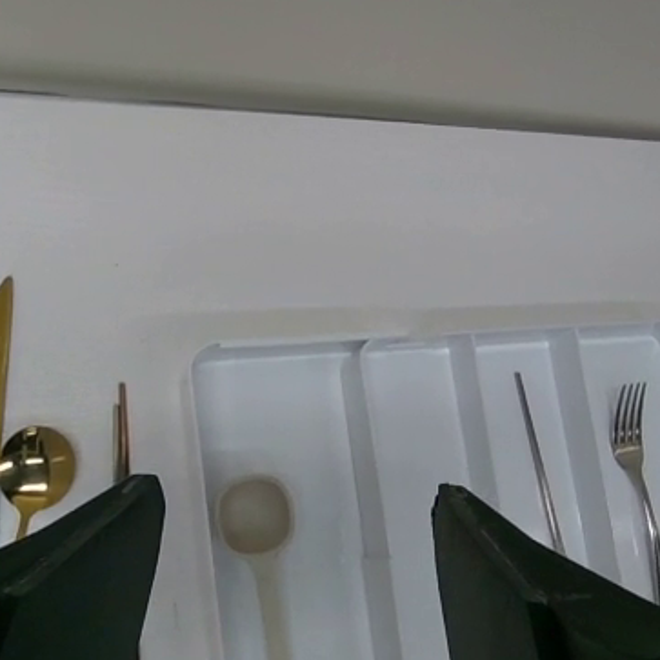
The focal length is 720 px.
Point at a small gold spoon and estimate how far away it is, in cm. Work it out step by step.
Position in the image: (37, 464)
Edge pixels: (6, 497), (65, 438)
Apparent span = sqrt((65 - 6)^2 + (497 - 438)^2) = 83 px
Physical span ≈ 4.4 cm
Depth = focal length * physical span / apparent span = 720 * 4.4 / 83 = 38.2 cm
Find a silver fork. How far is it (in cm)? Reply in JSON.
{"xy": [631, 400], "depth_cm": 51.8}
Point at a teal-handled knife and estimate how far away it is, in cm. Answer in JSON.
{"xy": [0, 310], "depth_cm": 40.5}
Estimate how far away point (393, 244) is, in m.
0.488
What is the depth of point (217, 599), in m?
0.411
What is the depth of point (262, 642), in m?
0.416
